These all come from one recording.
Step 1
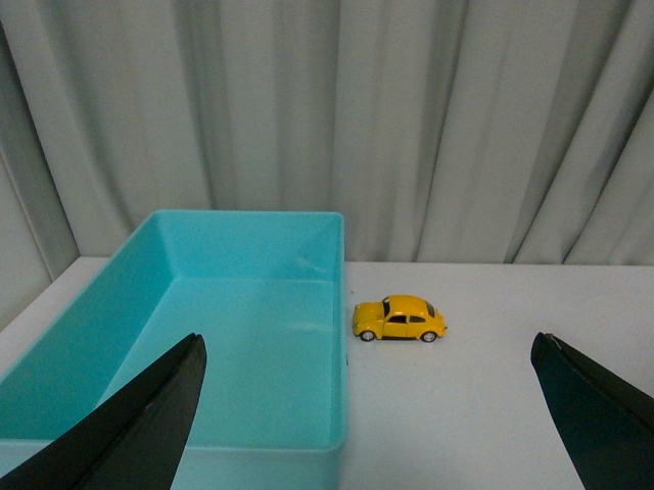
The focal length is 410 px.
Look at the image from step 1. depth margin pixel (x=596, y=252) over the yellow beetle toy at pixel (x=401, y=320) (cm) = 15
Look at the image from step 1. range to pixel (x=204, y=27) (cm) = 45
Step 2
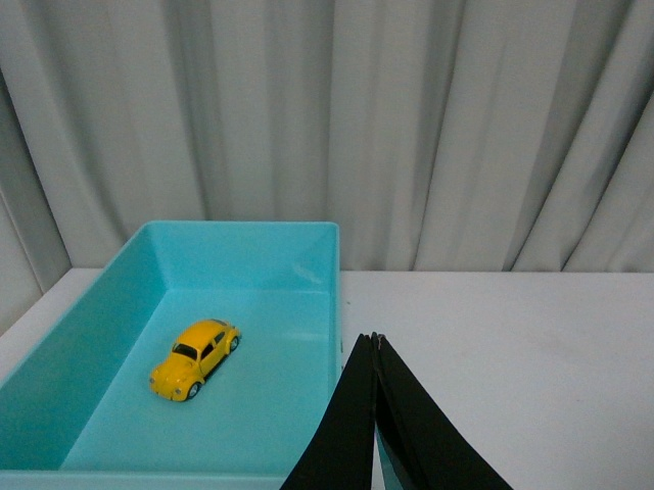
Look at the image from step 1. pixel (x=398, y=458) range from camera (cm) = 35
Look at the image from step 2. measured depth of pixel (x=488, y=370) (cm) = 45
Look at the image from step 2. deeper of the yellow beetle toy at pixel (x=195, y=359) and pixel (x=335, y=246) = pixel (x=335, y=246)
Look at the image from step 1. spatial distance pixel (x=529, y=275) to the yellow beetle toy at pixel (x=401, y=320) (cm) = 26
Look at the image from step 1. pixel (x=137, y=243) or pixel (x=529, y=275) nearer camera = pixel (x=137, y=243)
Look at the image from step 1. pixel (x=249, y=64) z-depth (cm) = 45
